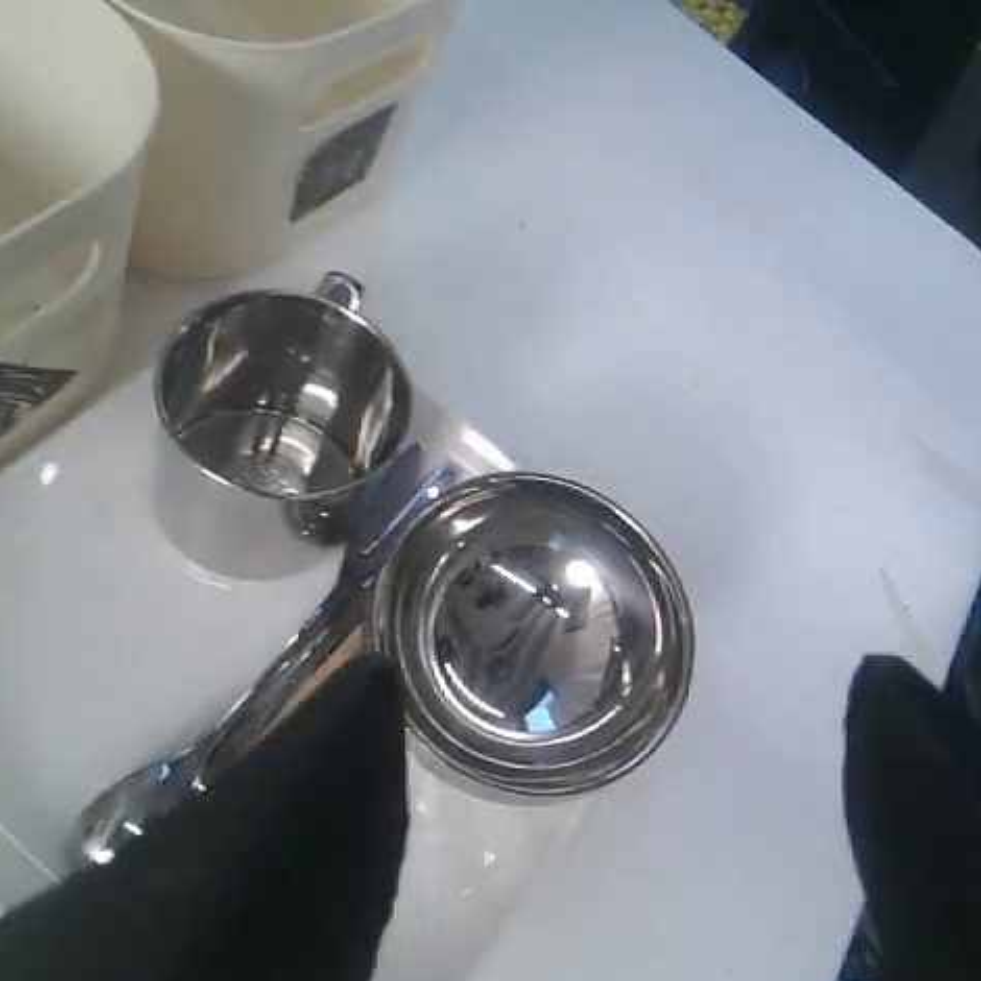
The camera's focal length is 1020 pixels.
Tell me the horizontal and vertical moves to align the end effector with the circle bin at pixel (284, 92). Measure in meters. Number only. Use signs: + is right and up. (-0.119, 0.063)
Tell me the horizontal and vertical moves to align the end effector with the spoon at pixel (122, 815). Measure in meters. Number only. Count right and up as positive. (-0.159, -0.152)
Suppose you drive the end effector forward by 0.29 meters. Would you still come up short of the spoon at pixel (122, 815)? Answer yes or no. no
